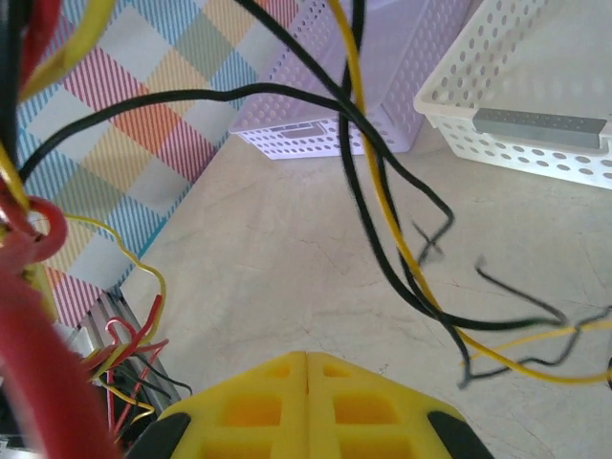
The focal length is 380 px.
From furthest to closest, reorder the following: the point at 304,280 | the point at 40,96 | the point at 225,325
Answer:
the point at 40,96 → the point at 225,325 → the point at 304,280

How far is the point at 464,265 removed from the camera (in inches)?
12.06

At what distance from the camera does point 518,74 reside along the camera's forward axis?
0.365m

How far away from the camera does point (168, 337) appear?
505 millimetres

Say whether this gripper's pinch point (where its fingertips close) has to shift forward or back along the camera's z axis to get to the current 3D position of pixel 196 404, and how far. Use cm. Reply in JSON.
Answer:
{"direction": "back", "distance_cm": 2.5}

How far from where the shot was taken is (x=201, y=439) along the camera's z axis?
0.190 feet

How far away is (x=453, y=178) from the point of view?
1.166ft

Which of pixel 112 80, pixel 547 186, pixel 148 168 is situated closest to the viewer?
pixel 547 186

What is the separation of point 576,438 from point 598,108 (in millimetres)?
249

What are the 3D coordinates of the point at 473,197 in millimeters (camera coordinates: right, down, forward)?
(153, -30, 332)

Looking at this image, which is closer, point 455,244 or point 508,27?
point 455,244

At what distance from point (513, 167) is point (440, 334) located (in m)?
0.155

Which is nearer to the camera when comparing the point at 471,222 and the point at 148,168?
the point at 471,222

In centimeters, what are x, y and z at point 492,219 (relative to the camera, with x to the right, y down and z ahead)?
(15.9, -0.9, 31.1)

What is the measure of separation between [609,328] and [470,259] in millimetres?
99

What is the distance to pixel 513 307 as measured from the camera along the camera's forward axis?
0.878 ft

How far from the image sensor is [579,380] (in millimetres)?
223

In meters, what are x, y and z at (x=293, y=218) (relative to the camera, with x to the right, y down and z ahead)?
(-0.011, -0.015, 0.472)

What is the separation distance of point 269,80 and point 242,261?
275 millimetres

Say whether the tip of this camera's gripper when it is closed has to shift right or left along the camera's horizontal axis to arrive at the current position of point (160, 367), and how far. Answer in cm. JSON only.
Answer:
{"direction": "left", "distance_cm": 18.4}

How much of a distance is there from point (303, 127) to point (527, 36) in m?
0.241

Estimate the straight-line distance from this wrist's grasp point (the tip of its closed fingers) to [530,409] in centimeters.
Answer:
21.4

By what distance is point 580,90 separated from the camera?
1.043ft

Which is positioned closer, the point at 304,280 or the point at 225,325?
the point at 304,280

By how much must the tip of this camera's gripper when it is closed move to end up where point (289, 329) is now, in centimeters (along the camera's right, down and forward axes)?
(-1.4, 6.6, 29.1)

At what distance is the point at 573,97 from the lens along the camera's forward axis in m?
0.319

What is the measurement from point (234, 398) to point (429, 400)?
3.6cm
